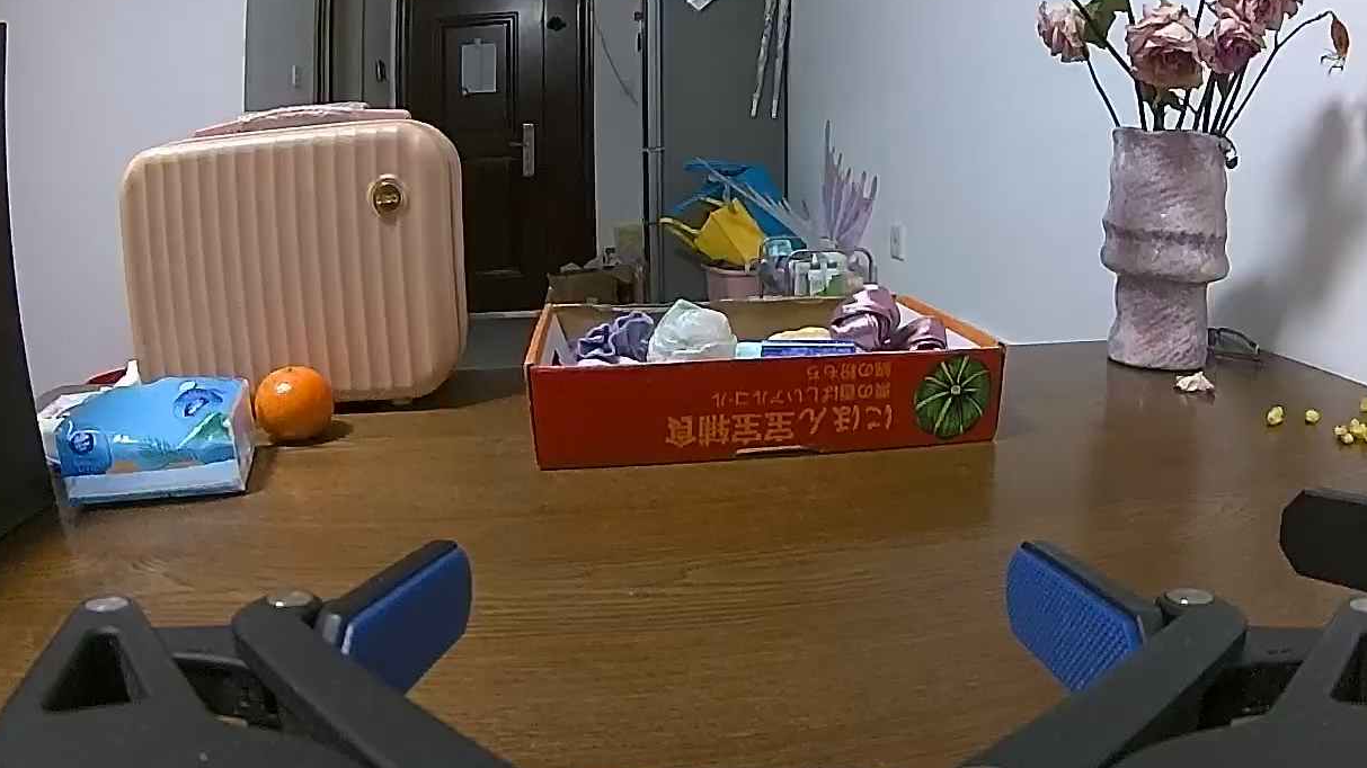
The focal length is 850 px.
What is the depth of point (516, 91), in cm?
467.4
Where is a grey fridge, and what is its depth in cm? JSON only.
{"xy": [699, 53], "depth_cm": 313.2}
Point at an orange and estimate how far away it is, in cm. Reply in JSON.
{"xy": [292, 403], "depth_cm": 56.5}
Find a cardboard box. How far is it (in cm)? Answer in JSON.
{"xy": [880, 398], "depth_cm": 56.5}
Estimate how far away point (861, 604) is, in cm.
37.8
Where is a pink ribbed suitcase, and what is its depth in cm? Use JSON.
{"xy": [298, 235], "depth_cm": 60.9}
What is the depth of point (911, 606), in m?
0.372
